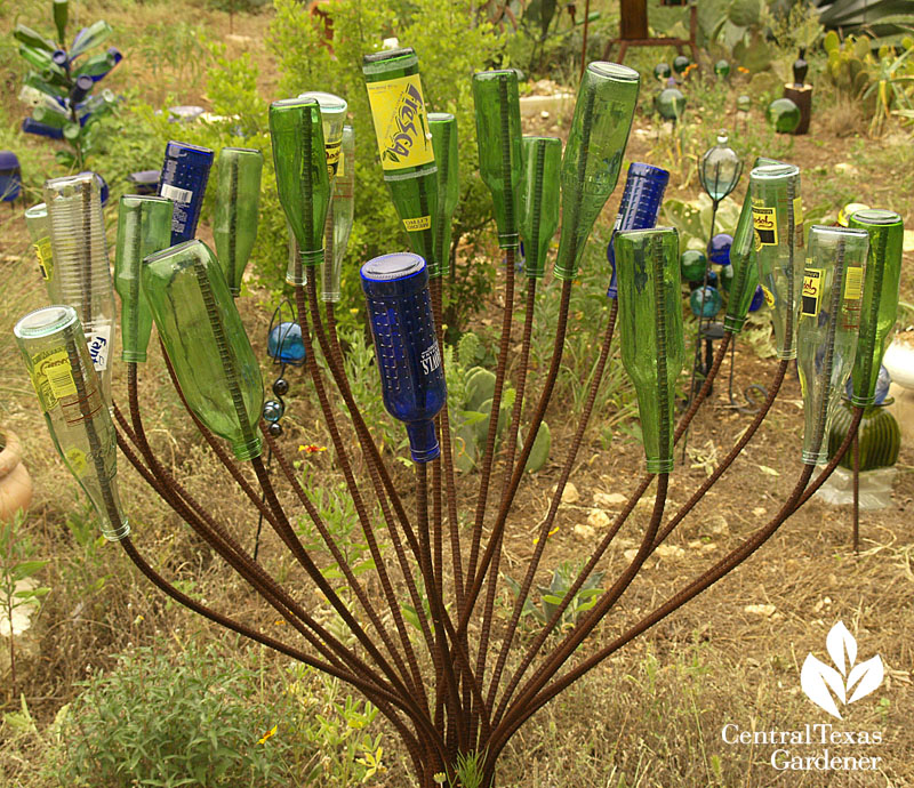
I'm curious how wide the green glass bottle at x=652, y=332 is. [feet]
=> Around 0.2ft.
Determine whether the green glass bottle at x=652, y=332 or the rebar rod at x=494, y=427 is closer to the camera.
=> The green glass bottle.
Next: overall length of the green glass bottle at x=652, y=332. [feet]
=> Around 0.9ft.
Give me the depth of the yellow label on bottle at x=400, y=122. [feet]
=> Around 5.1ft.
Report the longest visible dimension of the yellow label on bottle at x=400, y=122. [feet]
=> Around 0.3ft.
